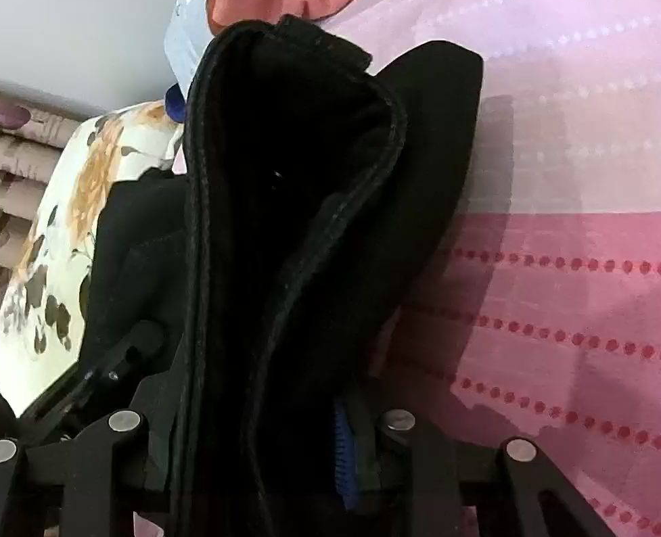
The camera depth at the surface at (592, 308) is 9.5 cm.
In camera coordinates, the surface at (269, 515) has a depth of 7.5 cm.
Taking depth into account, the surface at (592, 308) and the surface at (9, 43) are 86.7 cm apart.
Relative to the surface at (475, 263), the surface at (49, 130) is further back by 61.4 cm.
